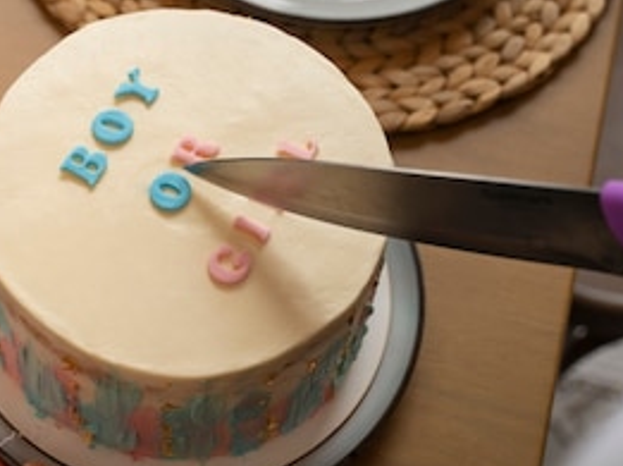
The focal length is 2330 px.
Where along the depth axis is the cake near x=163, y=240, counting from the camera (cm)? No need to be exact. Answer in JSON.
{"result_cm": 113}
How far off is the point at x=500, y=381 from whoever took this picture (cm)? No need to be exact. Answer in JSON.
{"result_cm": 122}
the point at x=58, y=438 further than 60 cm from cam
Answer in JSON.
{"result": true}
